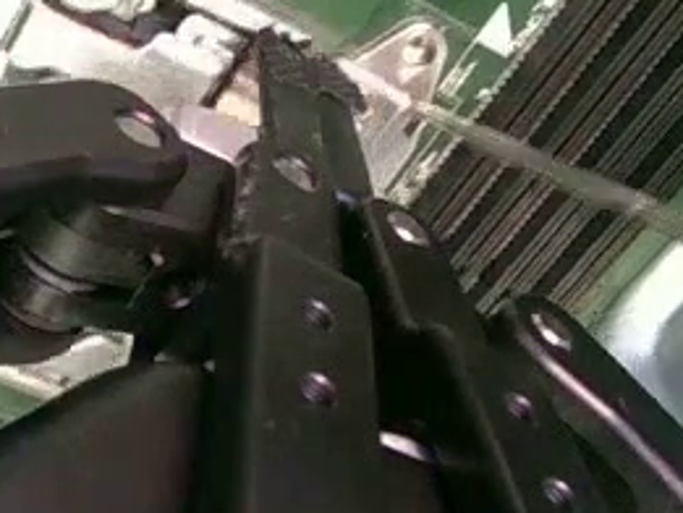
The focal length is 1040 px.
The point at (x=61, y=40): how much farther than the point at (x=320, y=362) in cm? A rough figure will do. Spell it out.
Six centimetres.
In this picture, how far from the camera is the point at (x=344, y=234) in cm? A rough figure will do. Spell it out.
Thirteen centimetres.
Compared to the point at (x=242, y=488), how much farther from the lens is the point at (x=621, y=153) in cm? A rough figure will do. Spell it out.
Eleven centimetres.
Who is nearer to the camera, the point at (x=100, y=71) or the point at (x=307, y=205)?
The point at (x=307, y=205).
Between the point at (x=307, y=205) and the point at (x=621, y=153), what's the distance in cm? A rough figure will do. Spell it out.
Eight centimetres.
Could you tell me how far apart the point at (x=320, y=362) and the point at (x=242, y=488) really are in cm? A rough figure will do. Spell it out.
Two centimetres.
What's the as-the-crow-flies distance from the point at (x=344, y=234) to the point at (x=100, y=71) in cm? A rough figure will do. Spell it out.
Five centimetres.
